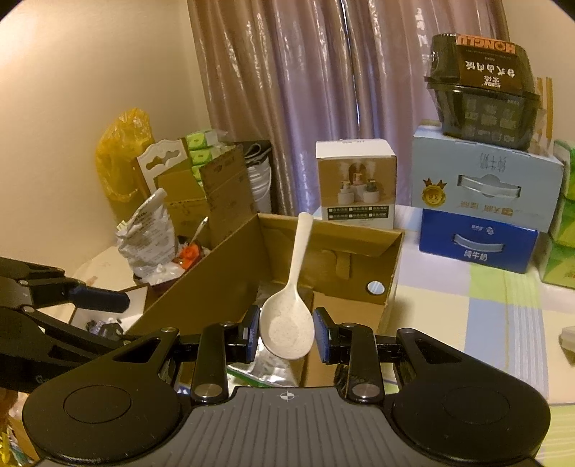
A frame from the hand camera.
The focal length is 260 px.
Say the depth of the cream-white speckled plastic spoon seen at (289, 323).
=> 14.5 cm
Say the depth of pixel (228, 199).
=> 117.6 cm
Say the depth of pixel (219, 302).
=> 34.3 cm
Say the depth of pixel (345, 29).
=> 97.8 cm
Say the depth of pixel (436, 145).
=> 34.6 cm
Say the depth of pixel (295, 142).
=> 148.7 cm
